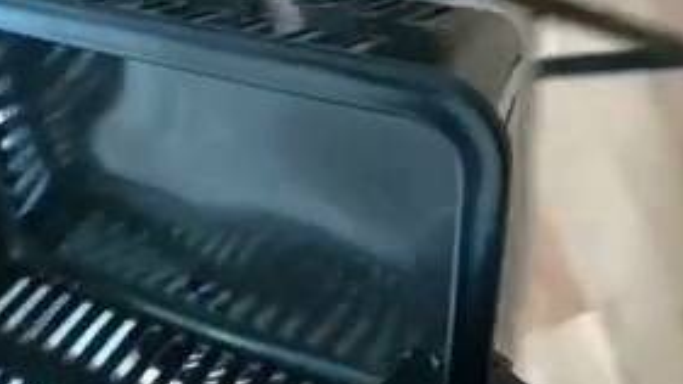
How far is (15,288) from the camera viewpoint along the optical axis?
205 millimetres

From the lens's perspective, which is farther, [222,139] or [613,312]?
[613,312]

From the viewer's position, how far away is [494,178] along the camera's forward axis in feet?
0.259

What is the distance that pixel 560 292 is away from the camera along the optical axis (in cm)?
41.2

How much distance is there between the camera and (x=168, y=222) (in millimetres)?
186

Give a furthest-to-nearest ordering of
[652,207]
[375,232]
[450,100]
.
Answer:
[652,207] → [375,232] → [450,100]

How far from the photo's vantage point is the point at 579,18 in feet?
1.337

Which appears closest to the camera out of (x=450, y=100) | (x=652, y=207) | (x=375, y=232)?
(x=450, y=100)

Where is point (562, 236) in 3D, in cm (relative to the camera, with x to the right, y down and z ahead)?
(11.8, 2.4, 41.3)

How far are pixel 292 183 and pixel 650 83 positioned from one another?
0.270 meters

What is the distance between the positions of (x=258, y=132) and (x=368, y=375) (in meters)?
0.059

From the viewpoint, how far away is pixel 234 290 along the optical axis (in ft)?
0.604

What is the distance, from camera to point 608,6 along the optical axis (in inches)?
15.59

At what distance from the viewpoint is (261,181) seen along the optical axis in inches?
6.69

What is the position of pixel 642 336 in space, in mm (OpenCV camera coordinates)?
(149, 72, 378)

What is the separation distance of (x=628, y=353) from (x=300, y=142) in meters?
0.284

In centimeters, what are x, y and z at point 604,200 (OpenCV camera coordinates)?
(13.4, 0.5, 39.5)

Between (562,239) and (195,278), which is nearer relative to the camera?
(195,278)

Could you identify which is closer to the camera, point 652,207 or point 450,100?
point 450,100

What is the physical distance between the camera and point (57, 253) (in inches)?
8.06

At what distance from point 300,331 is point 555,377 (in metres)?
0.274

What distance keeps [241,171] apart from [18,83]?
5.9 cm

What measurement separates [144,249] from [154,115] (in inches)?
1.39
